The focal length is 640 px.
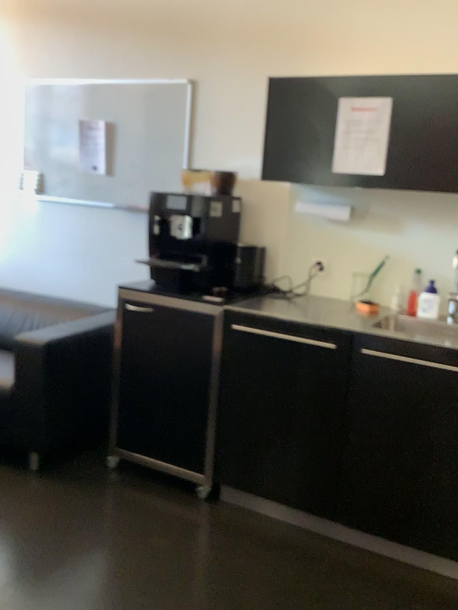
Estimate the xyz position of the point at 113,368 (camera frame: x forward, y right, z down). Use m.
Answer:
(3.07, -0.55, 0.30)

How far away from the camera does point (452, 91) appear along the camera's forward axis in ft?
7.91

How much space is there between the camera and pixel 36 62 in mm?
3786

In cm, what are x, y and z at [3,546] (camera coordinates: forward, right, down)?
(243, -84, 90)

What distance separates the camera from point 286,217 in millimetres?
3192

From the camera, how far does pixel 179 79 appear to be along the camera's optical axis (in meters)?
3.35

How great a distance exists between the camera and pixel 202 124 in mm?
3324

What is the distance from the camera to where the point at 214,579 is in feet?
7.67

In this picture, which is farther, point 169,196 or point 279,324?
point 169,196

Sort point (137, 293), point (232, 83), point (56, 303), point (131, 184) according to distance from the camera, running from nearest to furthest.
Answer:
point (137, 293)
point (232, 83)
point (131, 184)
point (56, 303)

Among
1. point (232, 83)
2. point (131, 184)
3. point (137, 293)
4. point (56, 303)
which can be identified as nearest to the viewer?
point (137, 293)

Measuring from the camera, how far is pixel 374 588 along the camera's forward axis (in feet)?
7.76

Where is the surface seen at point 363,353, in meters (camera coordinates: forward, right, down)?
(2.45, 0.51, 0.18)

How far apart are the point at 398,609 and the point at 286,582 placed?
15.6 inches

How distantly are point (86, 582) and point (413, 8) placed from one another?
2637mm

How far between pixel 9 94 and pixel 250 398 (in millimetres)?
2535

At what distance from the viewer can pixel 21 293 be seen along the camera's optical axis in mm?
4112

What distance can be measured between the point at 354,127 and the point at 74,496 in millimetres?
1973

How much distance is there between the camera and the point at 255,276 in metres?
3.25

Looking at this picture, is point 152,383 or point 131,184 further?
point 131,184

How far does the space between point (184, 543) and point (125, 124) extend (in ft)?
7.26

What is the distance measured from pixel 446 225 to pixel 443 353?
2.50ft

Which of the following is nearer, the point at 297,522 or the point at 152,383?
the point at 297,522
